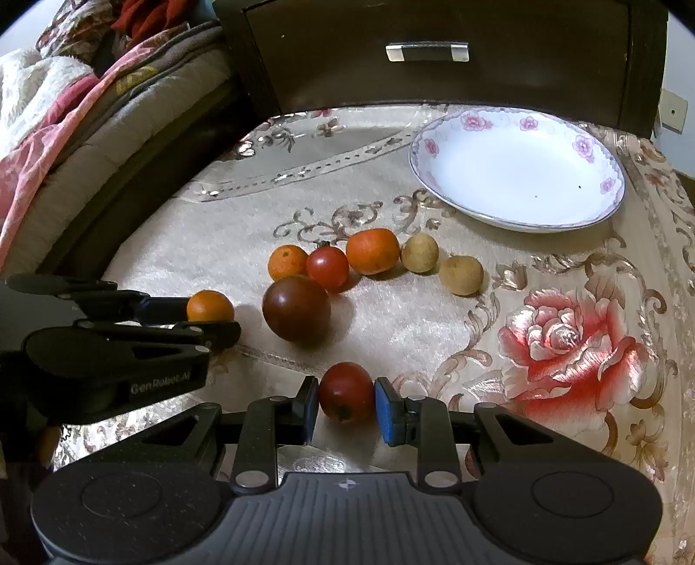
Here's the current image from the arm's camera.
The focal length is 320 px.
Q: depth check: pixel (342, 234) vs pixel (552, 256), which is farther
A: Pixel (342, 234).
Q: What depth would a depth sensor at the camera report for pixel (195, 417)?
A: About 3.0 in.
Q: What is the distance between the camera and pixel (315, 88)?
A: About 13.5 in.
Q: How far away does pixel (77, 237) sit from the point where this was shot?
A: About 9.4 in.
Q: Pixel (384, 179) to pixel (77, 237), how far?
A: About 12.5 in.
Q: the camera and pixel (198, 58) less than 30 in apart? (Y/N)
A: Y.
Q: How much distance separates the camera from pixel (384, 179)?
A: About 10.6 in.
